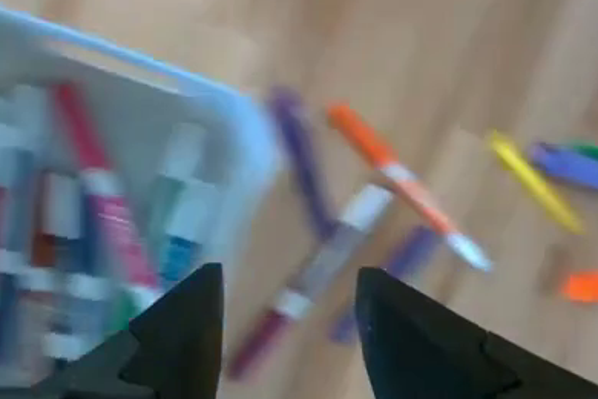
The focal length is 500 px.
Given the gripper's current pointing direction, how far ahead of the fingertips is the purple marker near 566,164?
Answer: 20.4 cm.
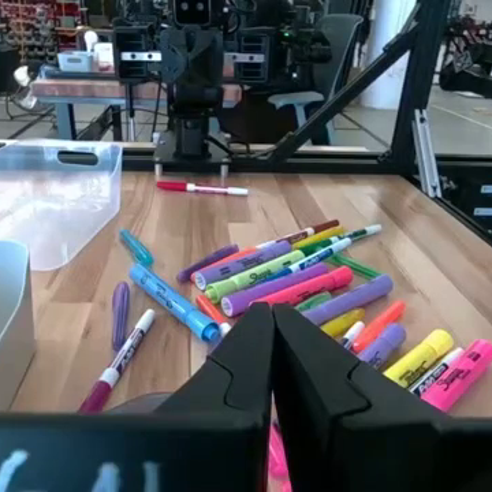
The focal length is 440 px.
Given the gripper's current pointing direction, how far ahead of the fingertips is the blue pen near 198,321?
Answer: 21.4 cm.
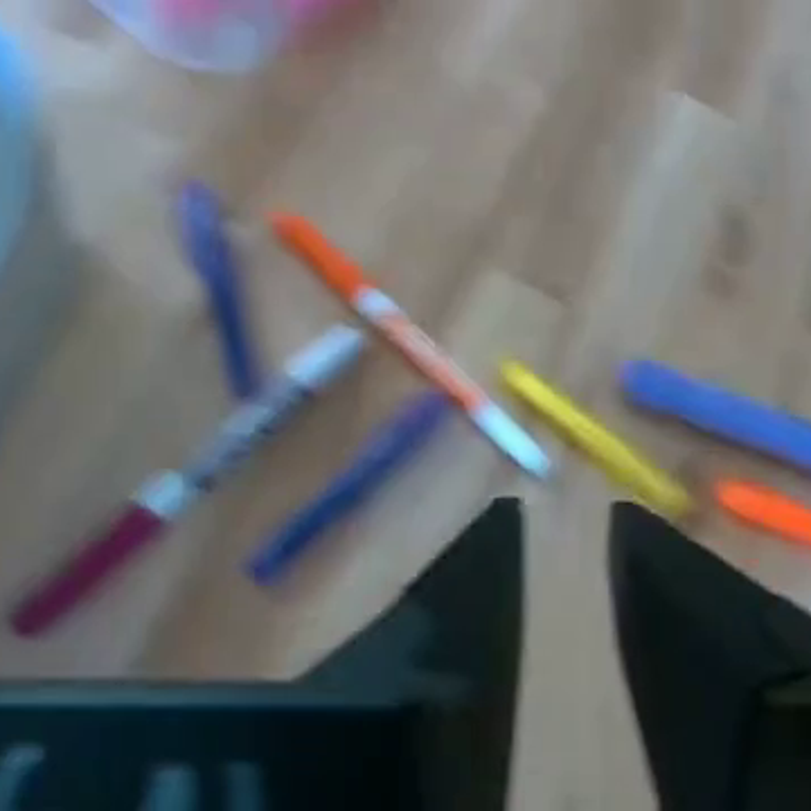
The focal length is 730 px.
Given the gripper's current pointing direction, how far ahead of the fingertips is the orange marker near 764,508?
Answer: 15.0 cm.
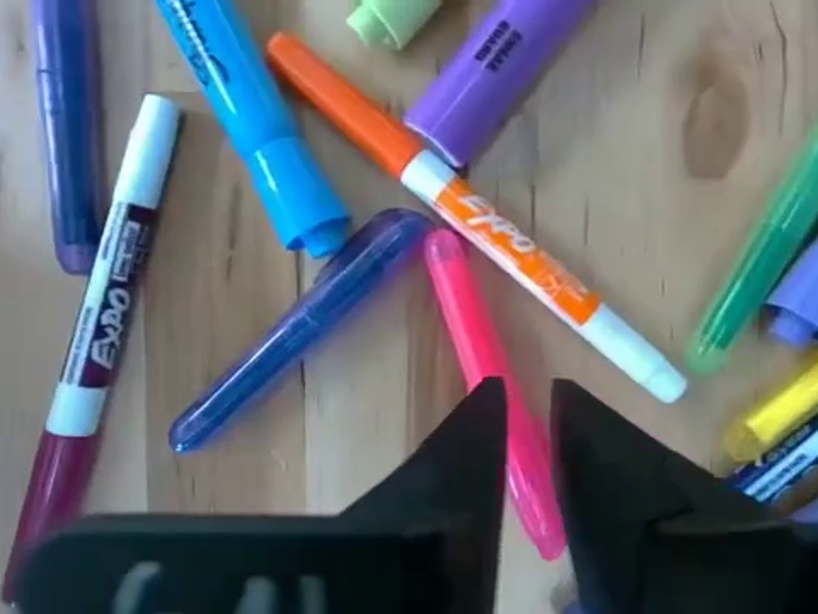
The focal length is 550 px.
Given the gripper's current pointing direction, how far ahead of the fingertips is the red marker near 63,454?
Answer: 2.1 cm.
